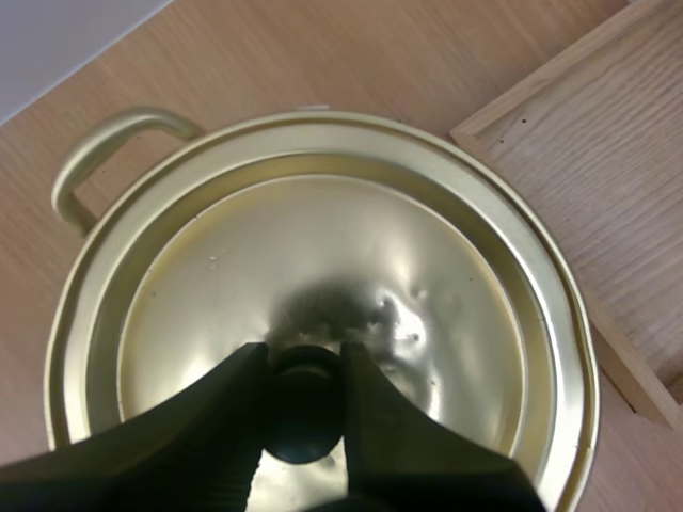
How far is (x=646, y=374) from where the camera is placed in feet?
0.597

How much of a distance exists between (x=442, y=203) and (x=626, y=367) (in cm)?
12.5

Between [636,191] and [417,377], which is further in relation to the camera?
[636,191]

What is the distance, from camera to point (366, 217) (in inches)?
5.47

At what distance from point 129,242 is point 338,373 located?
82 millimetres

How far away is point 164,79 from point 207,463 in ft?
0.698

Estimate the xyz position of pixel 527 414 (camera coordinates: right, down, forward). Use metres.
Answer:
(0.058, 0.052, 0.134)

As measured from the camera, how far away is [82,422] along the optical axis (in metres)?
0.136

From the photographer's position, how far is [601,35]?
7.89 inches

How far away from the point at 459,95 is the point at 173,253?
16.5 centimetres

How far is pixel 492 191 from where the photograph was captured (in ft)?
0.428

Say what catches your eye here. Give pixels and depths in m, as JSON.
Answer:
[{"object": "dark knob", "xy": [303, 421], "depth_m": 0.109}, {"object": "lid", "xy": [321, 256], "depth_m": 0.139}]

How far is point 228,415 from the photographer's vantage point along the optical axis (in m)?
0.088

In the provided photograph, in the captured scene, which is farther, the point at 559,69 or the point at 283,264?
the point at 559,69

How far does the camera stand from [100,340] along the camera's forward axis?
0.454 ft

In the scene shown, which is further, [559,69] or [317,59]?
[317,59]

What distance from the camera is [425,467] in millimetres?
55

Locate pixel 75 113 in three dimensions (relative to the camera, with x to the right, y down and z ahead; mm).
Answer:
(-149, -77, 224)
